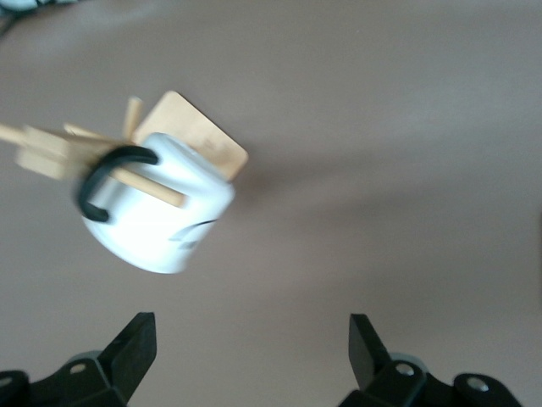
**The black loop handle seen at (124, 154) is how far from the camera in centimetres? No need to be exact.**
22 cm from the camera.

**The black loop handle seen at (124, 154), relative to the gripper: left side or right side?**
Going by the photo, left.

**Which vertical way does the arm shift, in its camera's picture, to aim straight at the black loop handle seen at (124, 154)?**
In the picture, up.

